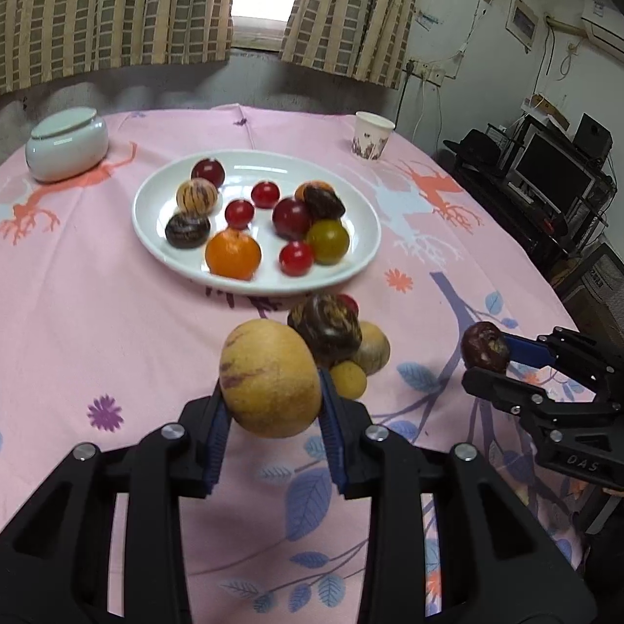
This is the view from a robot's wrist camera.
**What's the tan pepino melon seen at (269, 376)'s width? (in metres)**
Approximately 0.033 metres

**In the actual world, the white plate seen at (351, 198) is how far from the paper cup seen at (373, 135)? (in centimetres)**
Approximately 19.9 centimetres

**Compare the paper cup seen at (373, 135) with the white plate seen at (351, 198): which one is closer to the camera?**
The white plate

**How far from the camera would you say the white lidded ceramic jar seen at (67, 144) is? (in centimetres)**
Approximately 29.7 centimetres

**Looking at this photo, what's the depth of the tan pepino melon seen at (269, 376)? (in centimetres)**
Approximately 9.0 centimetres

